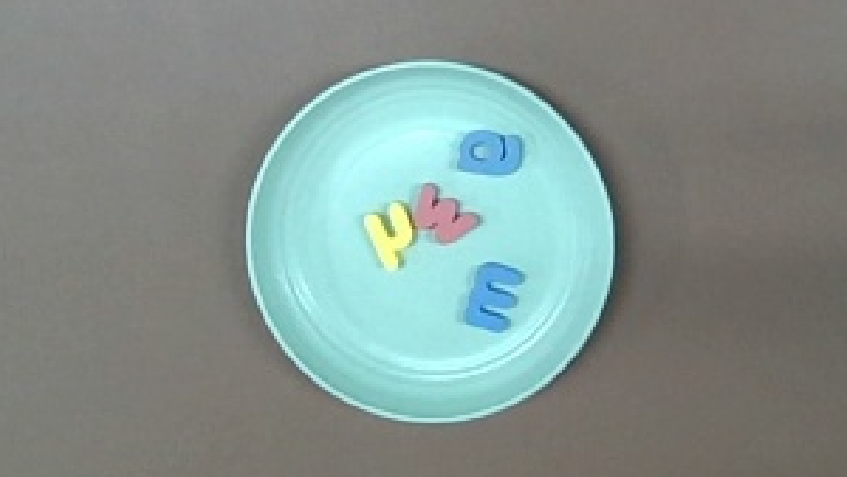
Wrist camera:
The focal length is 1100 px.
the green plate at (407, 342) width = 20.0 centimeters
